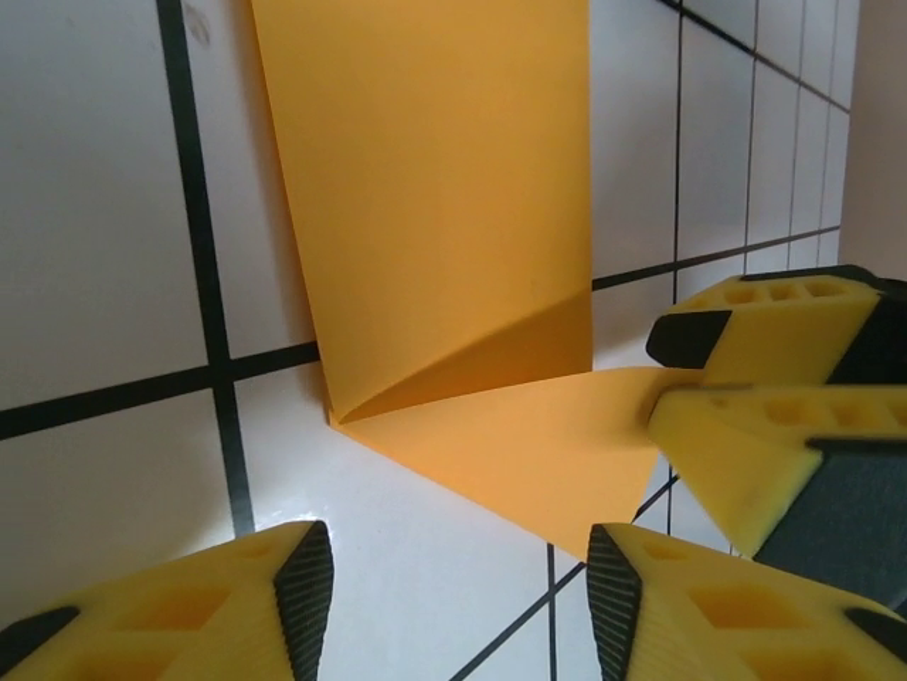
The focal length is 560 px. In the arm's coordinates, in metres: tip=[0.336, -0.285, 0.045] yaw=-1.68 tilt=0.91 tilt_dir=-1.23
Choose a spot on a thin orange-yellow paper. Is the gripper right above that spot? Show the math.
Thin orange-yellow paper: at (432, 117)
Spot straight below the gripper: (330, 495)
Gap right in the picture ≈ 0.027 m
Gap up in the picture ≈ 0.081 m
Picture right, in the arm's axes = (cos(yaw), sin(yaw)) = (cos(-1.68), sin(-1.68)) = (-0.109, -0.994)
Picture up, in the arm's axes = (-sin(yaw), cos(yaw)) = (0.994, -0.109)
Move = gap right × picture right + gap up × picture up = 0.027 × (-0.109, -0.994) + 0.081 × (0.994, -0.109) = (0.078, -0.036) m
Target = tip + move = (0.336, -0.285) + (0.078, -0.036) = (0.414, -0.321) m
Distance to move = √(0.078² + (-0.036)²) = 0.086 m
Lined up (within 0.02 m)? 0.086 ≥ 0.02, so no
